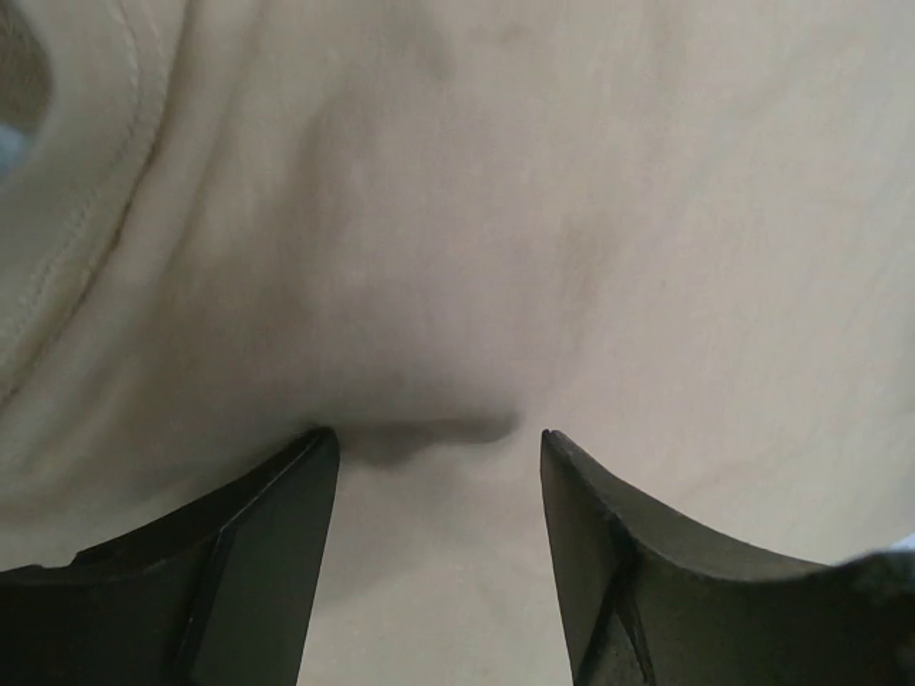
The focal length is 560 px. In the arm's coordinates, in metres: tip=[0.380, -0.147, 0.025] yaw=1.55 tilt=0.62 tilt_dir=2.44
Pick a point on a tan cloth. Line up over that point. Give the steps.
Tan cloth: at (431, 227)
Where the gripper would land: (417, 416)
Offset right in the picture ≈ 0.004 m
Offset up in the picture ≈ 0.054 m
Picture right, in the arm's axes = (cos(yaw), sin(yaw)) = (cos(1.55), sin(1.55)) = (0.021, 1.000)
Picture up, in the arm's axes = (-sin(yaw), cos(yaw)) = (-1.000, 0.021)
Move = offset right · picture right + offset up · picture up = 0.004 · (0.021, 1.000) + 0.054 · (-1.000, 0.021) = (-0.054, 0.005) m
Goal = tip + move = (0.380, -0.147) + (-0.054, 0.005) = (0.326, -0.142) m
Length of the move = √((-0.054)² + 0.005²) = 0.054 m
Already lined up (within 0.02 m)? 0.054 ≥ 0.02, so no
